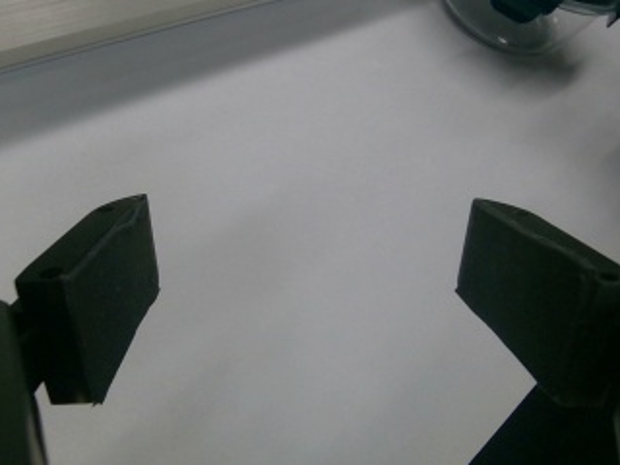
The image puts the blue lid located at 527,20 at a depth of 350mm.
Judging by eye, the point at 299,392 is 188mm from the camera.
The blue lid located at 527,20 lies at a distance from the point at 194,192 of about 309mm.
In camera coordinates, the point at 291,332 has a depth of 200mm.
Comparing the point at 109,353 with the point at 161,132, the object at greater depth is the point at 161,132.
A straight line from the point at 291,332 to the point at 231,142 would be 114mm long.
